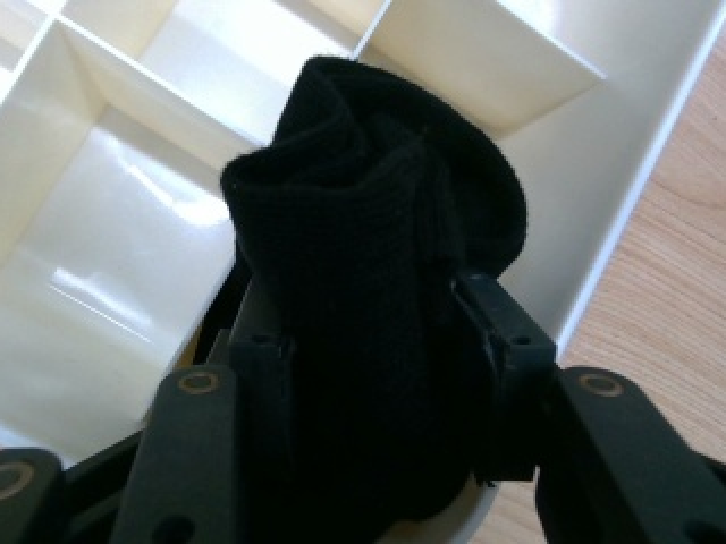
real distance the point at column 706, row 112 to the point at column 171, row 268 (centimeters) = 20.8
nearest pick (the point at column 171, row 268, the point at column 706, row 112) = point at column 171, row 268
dist the point at column 534, row 44 to the point at column 532, row 515 (centimeters) = 15.2
est. distance the point at column 132, row 277 to the point at column 568, row 41 (centimeters) = 16.0
sensor-to-point at column 568, row 41 distance (centimeters) = 16.9
more distant: the point at column 26, row 515 or the point at column 532, row 515 = point at column 532, row 515
distance camera to the point at column 534, row 44 (centimeters) = 12.7
